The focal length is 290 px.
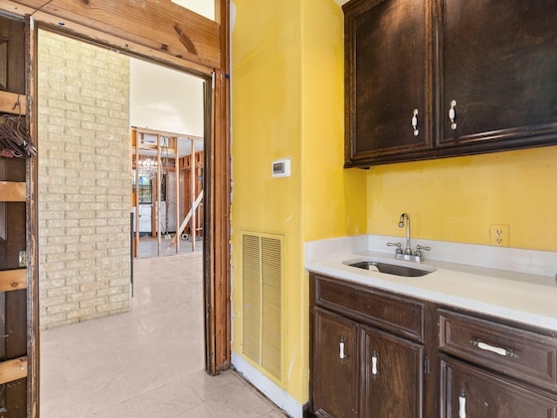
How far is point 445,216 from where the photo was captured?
1.77 m

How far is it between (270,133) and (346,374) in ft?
4.82

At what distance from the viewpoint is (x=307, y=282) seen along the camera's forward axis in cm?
169

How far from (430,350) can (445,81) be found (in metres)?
1.27

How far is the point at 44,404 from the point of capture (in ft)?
5.99

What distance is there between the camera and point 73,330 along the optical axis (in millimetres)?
2930

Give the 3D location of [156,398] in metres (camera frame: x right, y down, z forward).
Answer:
(-0.81, 1.26, 1.90)

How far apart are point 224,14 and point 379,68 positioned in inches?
51.3

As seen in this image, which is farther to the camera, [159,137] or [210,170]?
[159,137]

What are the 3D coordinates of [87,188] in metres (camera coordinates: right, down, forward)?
(-2.12, -0.23, 3.17)

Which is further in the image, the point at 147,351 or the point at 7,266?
the point at 147,351

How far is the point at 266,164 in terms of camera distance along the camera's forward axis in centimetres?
193

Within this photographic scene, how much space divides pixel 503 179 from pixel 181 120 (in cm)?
604

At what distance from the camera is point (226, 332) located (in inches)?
88.6

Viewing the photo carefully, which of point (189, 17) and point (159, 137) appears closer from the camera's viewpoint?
point (189, 17)

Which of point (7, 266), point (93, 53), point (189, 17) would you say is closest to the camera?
point (7, 266)

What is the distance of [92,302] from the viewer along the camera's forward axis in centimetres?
322

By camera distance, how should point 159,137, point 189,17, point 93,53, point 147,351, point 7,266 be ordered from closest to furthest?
point 7,266 < point 189,17 < point 147,351 < point 93,53 < point 159,137

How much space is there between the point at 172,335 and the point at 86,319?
3.74 ft

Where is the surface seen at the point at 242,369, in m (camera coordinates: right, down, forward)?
(-0.28, 1.22, 2.17)

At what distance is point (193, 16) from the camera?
2.04 metres

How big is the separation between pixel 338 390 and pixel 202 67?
7.40 feet

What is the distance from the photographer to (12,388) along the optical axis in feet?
4.73
